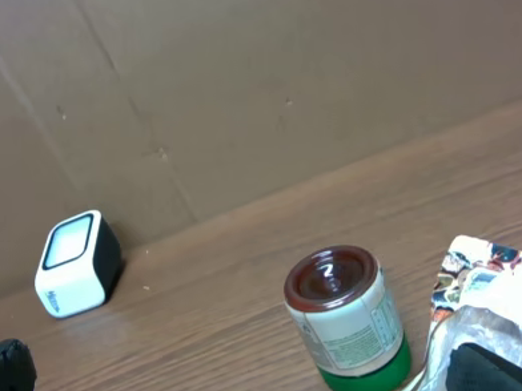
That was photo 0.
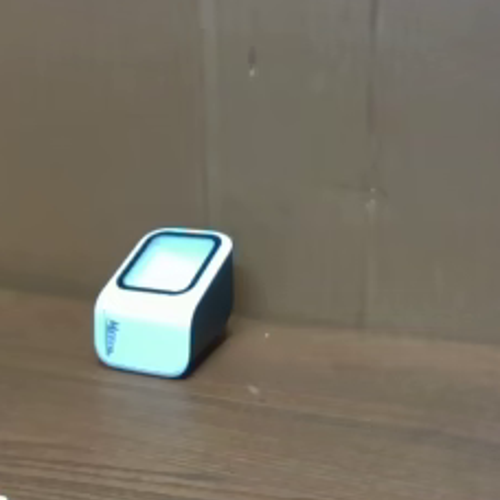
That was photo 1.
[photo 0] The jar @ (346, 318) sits 9.8 in from the camera.
